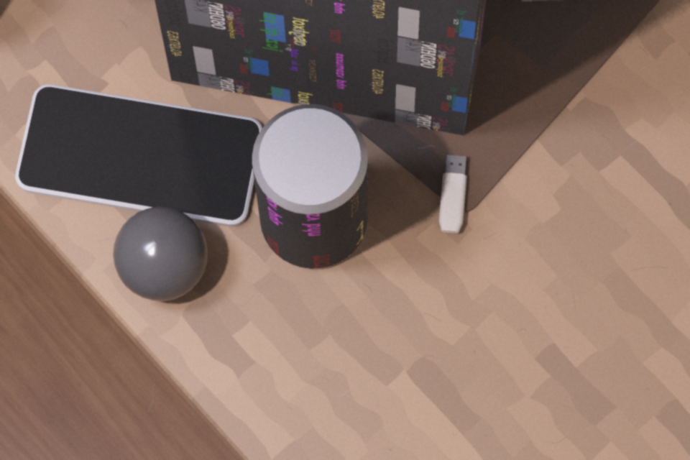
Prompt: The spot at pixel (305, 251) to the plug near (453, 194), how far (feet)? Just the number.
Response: 0.3

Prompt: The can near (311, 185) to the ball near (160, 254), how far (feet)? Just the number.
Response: 0.4

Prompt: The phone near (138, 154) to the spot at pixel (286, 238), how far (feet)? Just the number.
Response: 0.4

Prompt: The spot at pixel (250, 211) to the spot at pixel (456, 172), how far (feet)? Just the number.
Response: 0.4

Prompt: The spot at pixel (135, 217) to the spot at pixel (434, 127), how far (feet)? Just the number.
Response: 0.6

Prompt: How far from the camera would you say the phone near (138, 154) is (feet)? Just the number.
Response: 5.3

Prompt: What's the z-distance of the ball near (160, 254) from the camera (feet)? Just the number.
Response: 5.1

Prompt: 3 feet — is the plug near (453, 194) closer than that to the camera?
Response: No

